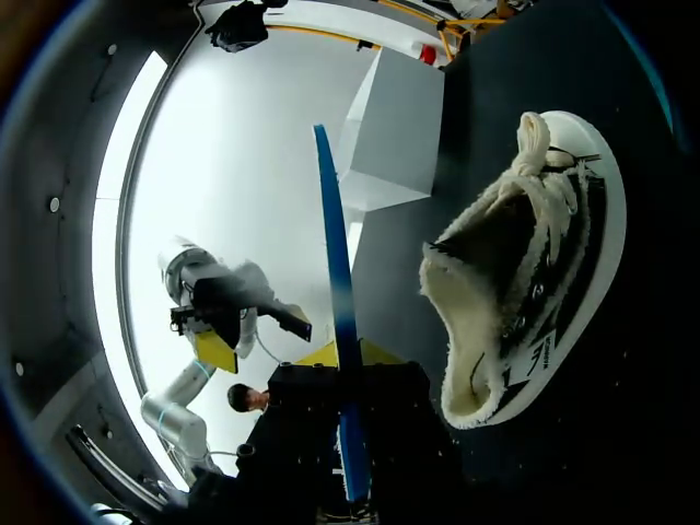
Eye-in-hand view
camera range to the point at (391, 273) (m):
0.461
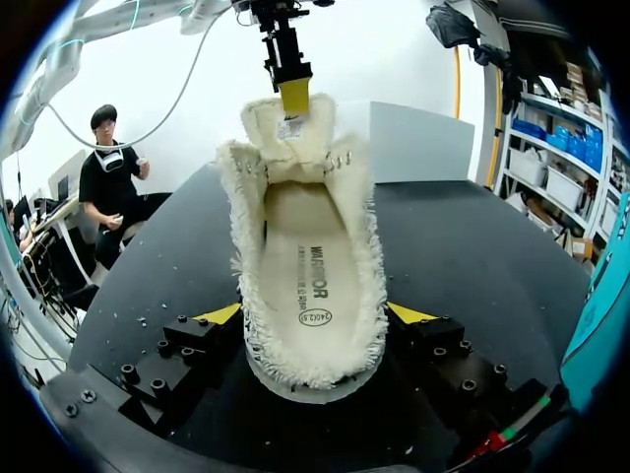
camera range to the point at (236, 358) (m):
0.100
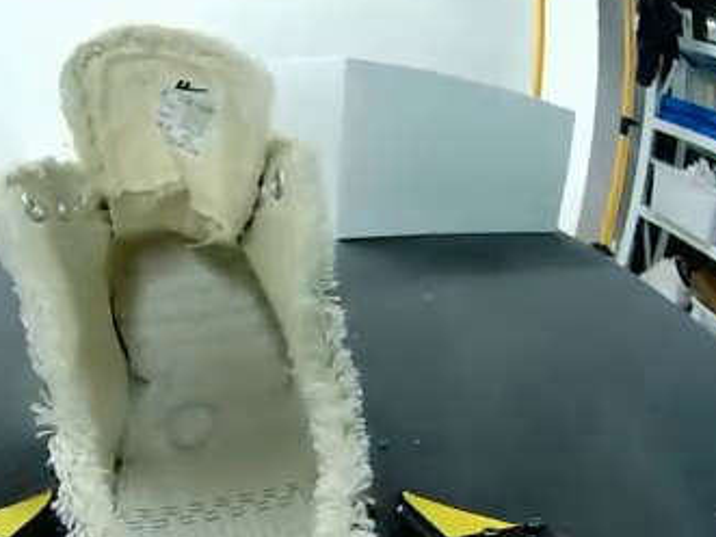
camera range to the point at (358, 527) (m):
0.076
